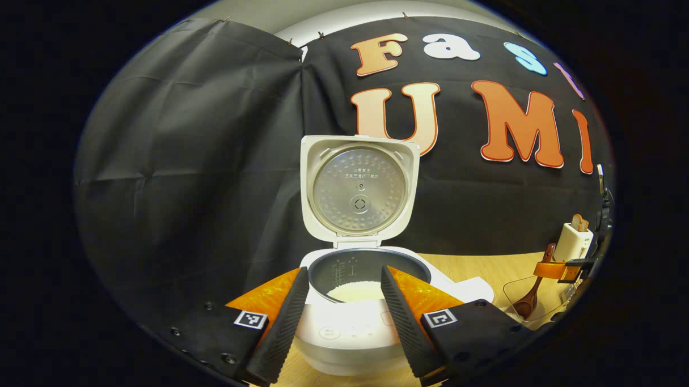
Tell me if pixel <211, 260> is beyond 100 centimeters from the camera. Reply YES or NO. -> NO.
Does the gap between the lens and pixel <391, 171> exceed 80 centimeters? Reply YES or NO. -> NO.
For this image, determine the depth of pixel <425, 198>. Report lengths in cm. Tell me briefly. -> 56.3 centimeters.
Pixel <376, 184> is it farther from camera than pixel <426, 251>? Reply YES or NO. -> NO.
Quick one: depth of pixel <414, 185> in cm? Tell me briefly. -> Roughly 36.4 centimeters.
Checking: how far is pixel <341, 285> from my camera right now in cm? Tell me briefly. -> I'd say 37.3 centimeters.
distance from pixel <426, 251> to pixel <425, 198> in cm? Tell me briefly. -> I'd say 24.3 centimeters.
